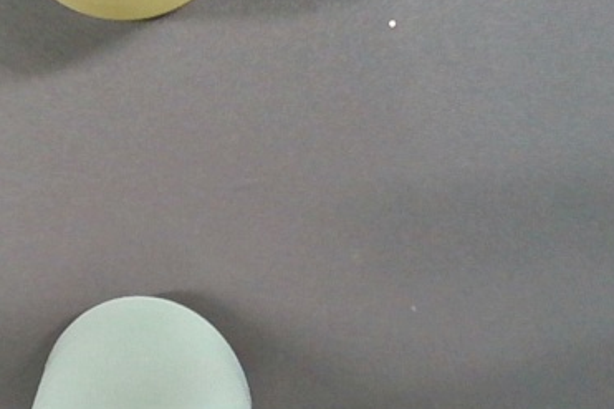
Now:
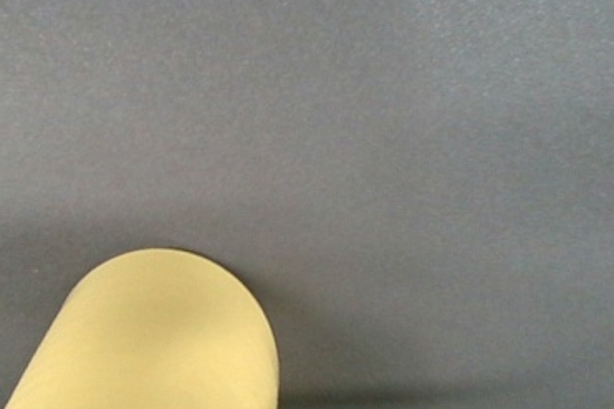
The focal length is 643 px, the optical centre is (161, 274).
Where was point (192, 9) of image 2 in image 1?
out of view
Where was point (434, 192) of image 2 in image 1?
out of view
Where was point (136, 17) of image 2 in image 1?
out of view
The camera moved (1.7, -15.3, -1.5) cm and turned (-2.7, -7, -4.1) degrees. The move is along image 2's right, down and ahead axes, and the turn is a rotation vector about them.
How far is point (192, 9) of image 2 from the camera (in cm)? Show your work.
In image 1: out of view, so can't triangulate
Depth by eye ~ 16.6 cm
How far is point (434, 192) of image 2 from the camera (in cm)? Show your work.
In image 1: out of view, so can't triangulate
Depth by eye ~ 16.9 cm
